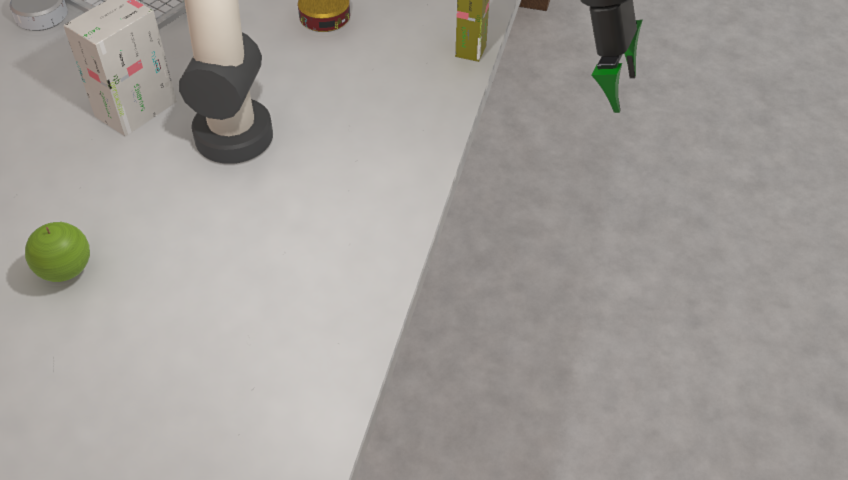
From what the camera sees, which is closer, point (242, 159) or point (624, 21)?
point (624, 21)

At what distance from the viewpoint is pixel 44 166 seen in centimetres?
132.4

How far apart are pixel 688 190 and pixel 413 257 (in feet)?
4.62

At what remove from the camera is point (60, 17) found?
1.53m

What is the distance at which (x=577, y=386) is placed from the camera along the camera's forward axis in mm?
2034

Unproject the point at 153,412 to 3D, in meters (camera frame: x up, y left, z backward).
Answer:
(-0.197, 0.308, -1.063)

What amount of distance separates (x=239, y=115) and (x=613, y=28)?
0.53 meters

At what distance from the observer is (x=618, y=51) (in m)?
1.09

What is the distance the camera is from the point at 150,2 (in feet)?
5.10

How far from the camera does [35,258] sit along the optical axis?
1.14m

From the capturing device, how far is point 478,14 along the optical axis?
1.42 meters

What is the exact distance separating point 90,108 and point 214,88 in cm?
28.5

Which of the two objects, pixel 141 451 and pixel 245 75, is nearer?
pixel 141 451

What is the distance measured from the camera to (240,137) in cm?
131.3

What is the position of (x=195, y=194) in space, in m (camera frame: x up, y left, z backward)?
(0.063, 0.316, -1.289)

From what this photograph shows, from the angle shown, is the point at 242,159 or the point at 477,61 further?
the point at 477,61

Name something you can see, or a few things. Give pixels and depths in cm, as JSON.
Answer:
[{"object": "can", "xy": [324, 14], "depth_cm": 150.5}]

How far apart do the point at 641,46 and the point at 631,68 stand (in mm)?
1725
